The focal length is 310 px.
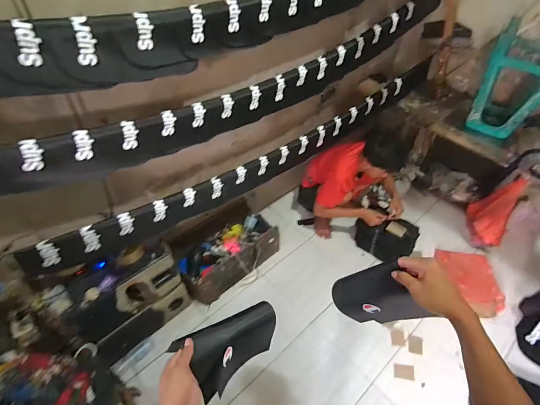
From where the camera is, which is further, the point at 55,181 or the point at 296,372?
the point at 296,372

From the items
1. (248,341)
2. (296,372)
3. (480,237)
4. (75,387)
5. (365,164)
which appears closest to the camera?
(248,341)

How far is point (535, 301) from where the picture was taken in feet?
4.556

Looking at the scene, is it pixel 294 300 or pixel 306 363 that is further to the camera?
pixel 294 300

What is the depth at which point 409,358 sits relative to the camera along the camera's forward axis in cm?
137.0

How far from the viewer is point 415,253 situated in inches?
69.99

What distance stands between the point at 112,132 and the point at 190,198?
36.7cm

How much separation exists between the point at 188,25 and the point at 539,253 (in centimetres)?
227.1

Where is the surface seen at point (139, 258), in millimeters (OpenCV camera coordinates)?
(-535, 235, 1275)

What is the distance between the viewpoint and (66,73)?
0.864 metres

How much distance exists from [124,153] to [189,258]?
0.615 meters

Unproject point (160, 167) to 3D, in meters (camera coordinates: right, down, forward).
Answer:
(-0.488, -0.153, 1.418)

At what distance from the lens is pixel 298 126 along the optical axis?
1849 mm

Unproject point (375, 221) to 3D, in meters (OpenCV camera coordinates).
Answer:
(0.591, 0.111, 1.670)

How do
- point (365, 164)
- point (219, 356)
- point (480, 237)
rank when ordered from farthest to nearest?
point (480, 237)
point (365, 164)
point (219, 356)

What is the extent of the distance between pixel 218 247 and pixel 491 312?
1425mm

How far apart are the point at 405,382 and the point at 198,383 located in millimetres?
1198

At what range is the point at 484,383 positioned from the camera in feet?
1.310

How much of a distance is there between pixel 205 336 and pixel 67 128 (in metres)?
0.895

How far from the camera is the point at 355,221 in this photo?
72.08 inches

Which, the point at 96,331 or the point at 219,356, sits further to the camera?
the point at 96,331

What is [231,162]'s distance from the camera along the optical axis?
1696 millimetres

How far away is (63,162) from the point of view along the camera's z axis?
109.0cm
